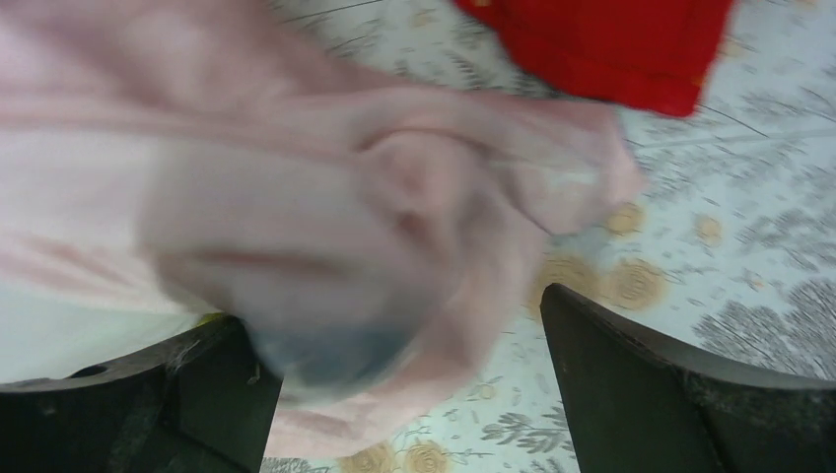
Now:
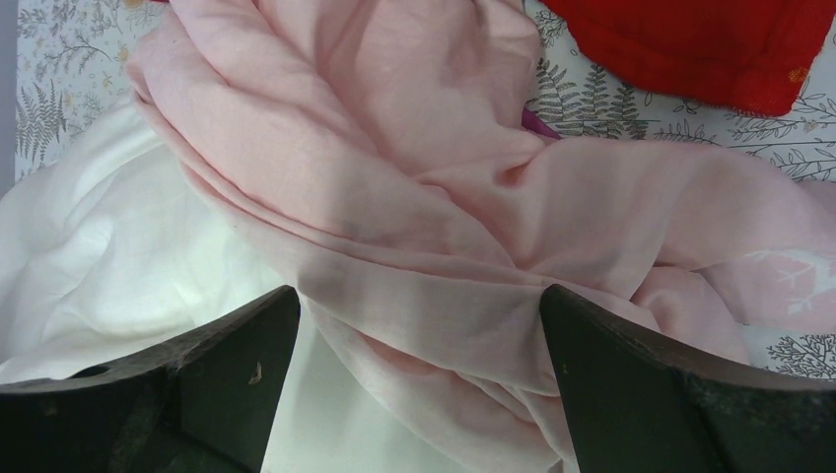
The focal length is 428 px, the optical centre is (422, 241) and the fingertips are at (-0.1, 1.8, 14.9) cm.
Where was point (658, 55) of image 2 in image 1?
[582, 61]
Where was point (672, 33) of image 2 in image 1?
[595, 41]
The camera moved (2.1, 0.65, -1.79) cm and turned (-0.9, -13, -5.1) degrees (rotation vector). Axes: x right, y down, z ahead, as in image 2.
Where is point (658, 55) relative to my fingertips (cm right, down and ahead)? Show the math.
In image 1: (582, 61)
Lens distortion: small
Corrected for the turn = (582, 61) rotated by (0.9, 13, 5.1) degrees = (726, 51)
Parallax in x = 726 − 658 = 68 px
Pixels from centre = 726 − 422 = 304 px
Depth = (focal length × move right − pixels from centre × move ahead) ÷ parallax = (428 × 2.1 − 304 × (-1.79)) ÷ 68 = (898.8 − (-544.16)) ÷ 68 = 1442.96 ÷ 68 = 21.2 cm
Right of the camera = (x − centre x) × depth ÷ focal length = (658 − 422) × 21.2 ÷ 428 = 11.7 cm
Down from the camera = (y − centre y) × depth ÷ focal length = (55 − 241) × 21.2 ÷ 428 = -9.2 cm
From the fingertips = (right, down, depth) − fingertips = (11.7, -9.2, 21.2) − (-0.1, 1.8, 14.9) = (11.8, -11.0, 6.3) cm
Between the fingers? no
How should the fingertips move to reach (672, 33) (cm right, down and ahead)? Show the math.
In image 1: (595, 41)
Lens distortion: small
Corrected for the turn = (595, 41) rotated by (0.9, 13, 5.1) degrees = (745, 28)
Parallax in x = 745 − 672 = 73 px
Pixels from centre = 745 − 422 = 323 px
Depth = (focal length × move right − pixels from centre × move ahead) ÷ parallax = (428 × 2.1 − 323 × (-1.79)) ÷ 73 = (898.8 − (-578.17)) ÷ 73 = 1476.97 ÷ 73 = 20.2 cm
Right of the camera ≈ 12.0 cm
Down from the camera ≈ -10.0 cm
From the fingertips = (right, down, depth) − fingertips = (12.0, -10.0, 20.2) − (-0.1, 1.8, 14.9) = (12.1, -11.8, 5.3) cm
Between the fingers? no
